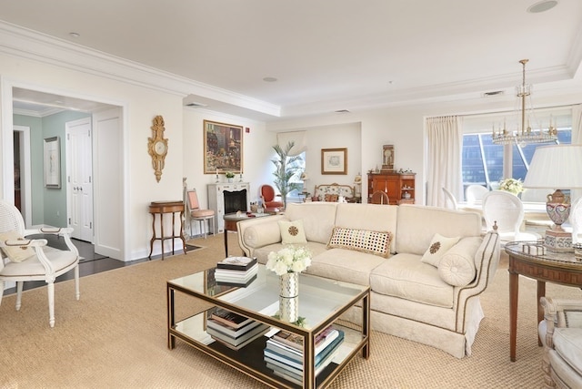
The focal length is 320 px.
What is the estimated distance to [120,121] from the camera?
4.59 m

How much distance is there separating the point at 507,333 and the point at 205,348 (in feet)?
7.42

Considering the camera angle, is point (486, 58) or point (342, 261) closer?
point (342, 261)

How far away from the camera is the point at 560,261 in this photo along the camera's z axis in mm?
1820

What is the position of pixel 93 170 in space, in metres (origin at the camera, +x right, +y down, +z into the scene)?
(-3.11, -0.37, 5.10)

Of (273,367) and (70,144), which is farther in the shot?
(70,144)

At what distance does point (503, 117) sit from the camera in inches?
235

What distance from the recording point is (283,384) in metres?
1.72

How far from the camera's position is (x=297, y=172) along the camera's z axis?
852 cm

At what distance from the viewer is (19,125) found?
659cm

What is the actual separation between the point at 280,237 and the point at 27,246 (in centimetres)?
232

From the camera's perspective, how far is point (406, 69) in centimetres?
488

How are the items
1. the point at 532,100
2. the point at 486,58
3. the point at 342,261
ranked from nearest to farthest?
the point at 342,261, the point at 486,58, the point at 532,100

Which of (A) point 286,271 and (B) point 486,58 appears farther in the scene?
(B) point 486,58

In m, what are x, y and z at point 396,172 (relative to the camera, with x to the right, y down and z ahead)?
(2.14, -0.44, 6.57)

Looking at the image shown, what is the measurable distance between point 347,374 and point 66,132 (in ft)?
21.3

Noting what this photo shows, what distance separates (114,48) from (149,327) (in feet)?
11.0

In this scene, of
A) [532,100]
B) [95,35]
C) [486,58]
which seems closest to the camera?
[95,35]

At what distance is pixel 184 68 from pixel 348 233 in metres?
3.42

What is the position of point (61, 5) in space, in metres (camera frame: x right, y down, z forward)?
(-2.13, -1.74, 3.01)

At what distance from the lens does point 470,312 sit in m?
2.24

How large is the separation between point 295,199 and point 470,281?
6.45 metres

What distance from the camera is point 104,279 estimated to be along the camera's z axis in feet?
12.6
